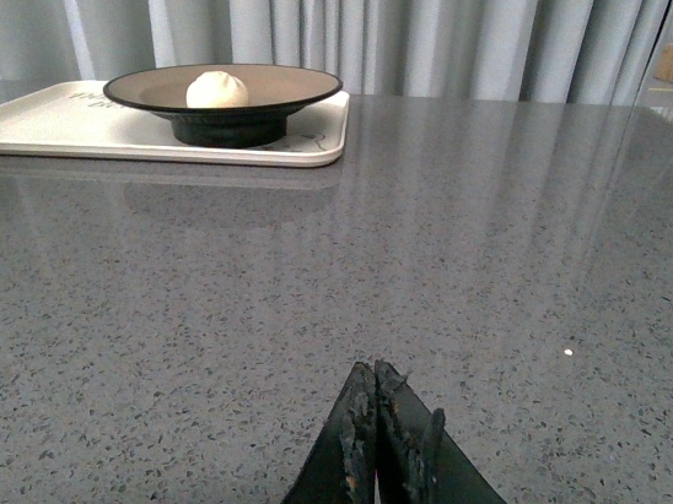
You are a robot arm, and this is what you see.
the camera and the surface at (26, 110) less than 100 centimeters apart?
Yes
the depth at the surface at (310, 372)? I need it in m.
0.204 meters
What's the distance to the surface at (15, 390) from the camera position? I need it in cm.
18.9 centimeters
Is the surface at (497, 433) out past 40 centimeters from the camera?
No
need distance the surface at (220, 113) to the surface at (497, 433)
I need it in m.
0.316 meters
